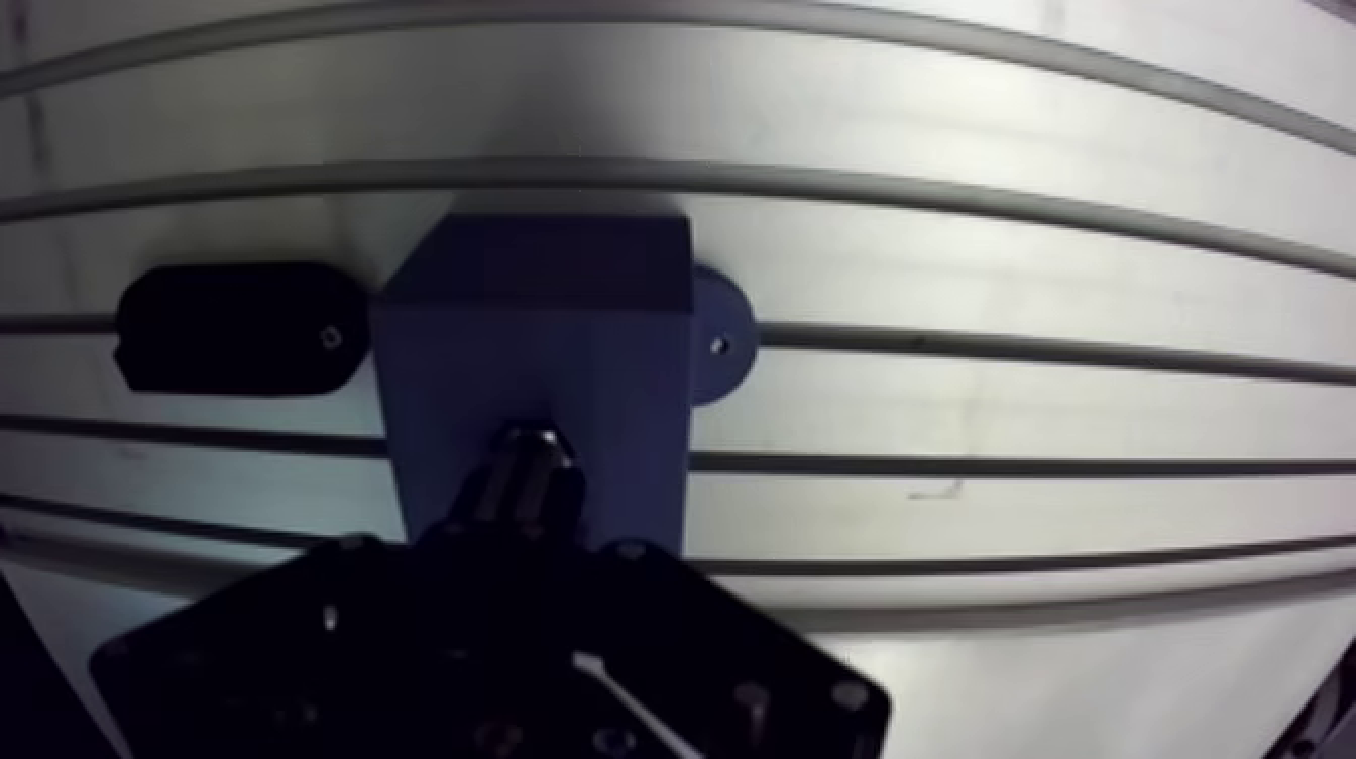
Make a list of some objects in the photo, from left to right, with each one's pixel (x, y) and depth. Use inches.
- black plastic part: [267, 328]; 9.0 in
- blue box: [584, 326]; 6.6 in

